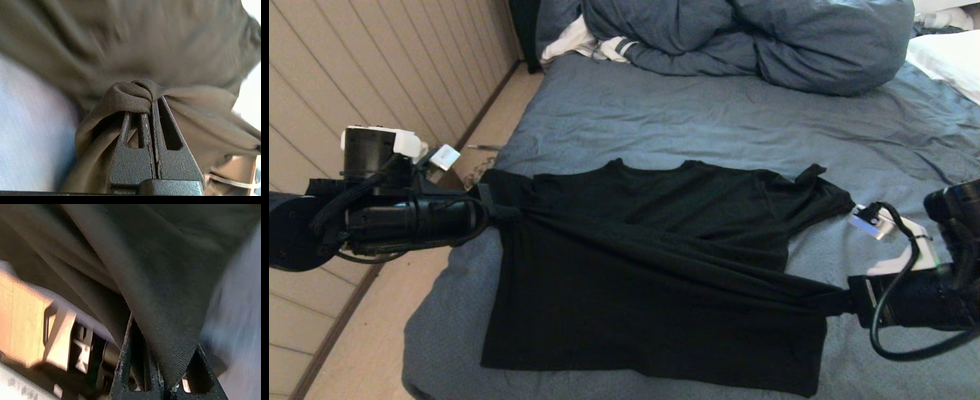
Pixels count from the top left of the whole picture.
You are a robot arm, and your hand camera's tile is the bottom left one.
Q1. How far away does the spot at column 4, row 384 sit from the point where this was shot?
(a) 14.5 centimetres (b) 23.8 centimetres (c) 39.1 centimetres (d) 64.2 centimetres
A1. (c) 39.1 centimetres

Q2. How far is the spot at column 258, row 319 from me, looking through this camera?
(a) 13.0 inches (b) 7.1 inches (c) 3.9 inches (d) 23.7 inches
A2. (b) 7.1 inches

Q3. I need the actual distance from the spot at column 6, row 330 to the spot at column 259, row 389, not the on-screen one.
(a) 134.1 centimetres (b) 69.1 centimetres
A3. (a) 134.1 centimetres

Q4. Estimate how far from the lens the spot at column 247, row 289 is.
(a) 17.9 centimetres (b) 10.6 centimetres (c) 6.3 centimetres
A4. (a) 17.9 centimetres

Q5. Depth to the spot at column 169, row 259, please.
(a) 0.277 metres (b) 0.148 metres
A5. (b) 0.148 metres

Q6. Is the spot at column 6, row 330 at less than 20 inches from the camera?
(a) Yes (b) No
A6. (b) No

